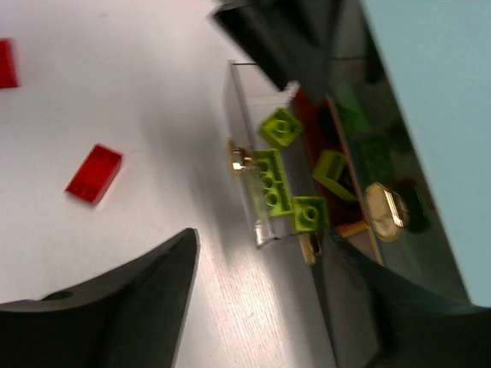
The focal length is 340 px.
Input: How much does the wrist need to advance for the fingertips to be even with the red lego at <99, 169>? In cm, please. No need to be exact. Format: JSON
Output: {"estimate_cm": 17}
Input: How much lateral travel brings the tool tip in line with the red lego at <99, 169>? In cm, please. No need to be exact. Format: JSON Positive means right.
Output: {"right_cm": -19}
